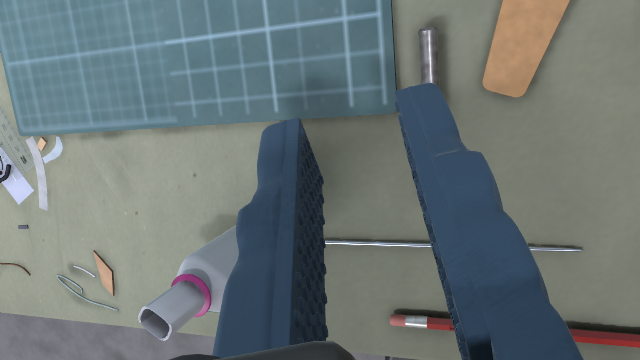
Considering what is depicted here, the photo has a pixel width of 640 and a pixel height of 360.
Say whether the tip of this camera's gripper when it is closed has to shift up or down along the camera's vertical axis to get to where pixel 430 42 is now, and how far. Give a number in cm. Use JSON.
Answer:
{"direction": "up", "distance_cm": 6.3}

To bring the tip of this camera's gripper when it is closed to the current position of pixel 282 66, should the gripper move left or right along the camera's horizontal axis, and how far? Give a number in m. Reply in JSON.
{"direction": "left", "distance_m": 0.021}

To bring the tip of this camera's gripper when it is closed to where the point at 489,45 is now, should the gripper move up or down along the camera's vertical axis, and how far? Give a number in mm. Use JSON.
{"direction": "up", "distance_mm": 62}

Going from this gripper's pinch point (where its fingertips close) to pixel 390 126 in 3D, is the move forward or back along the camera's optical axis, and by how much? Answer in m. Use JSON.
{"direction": "forward", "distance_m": 0.145}

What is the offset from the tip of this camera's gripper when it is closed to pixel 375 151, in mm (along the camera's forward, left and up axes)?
(151, -35, 8)

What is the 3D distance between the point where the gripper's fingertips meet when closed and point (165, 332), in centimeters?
14.0

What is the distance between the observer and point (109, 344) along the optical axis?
1.44 metres

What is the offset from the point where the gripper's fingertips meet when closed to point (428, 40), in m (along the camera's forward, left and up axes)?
(0.117, -0.059, 0.064)

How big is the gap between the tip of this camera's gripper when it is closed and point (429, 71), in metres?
0.14

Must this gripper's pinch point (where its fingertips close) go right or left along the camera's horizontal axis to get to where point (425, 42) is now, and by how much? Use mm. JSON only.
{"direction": "right", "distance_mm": 58}

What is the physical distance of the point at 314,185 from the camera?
0.13 meters

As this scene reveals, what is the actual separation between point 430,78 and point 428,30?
0.03m

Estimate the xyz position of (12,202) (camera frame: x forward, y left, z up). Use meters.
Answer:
(0.400, 0.257, -0.019)

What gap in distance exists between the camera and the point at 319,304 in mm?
99

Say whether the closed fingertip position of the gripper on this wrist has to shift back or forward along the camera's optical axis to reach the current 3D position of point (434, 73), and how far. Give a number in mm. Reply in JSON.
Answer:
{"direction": "forward", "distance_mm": 121}

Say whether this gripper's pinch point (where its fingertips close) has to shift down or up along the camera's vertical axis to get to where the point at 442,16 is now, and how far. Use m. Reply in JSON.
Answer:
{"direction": "up", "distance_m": 0.079}

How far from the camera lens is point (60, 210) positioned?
0.38 metres

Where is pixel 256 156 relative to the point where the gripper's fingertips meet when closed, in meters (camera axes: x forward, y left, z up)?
(0.177, 0.040, 0.006)
